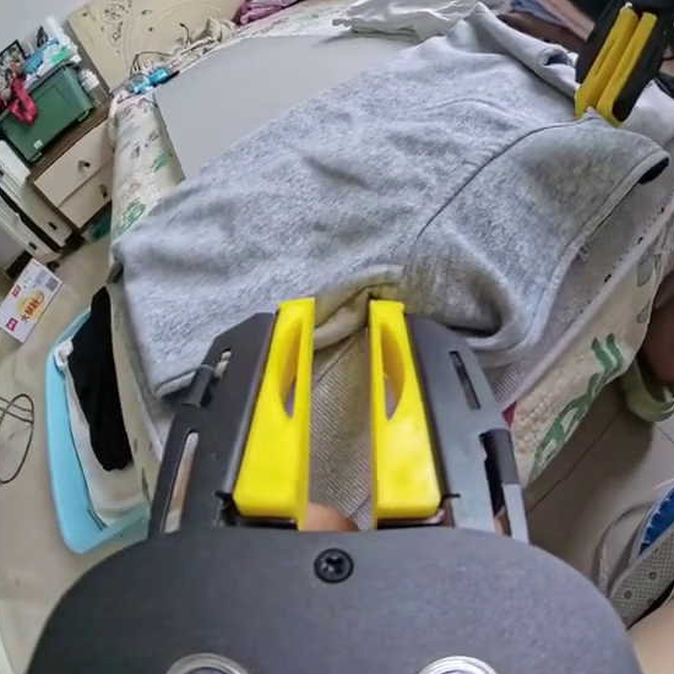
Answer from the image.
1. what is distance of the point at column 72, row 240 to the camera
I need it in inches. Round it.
75
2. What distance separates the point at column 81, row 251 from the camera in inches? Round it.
76
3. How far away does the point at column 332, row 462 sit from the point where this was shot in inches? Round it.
8
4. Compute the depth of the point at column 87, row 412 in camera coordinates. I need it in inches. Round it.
26
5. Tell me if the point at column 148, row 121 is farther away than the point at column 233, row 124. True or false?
True.
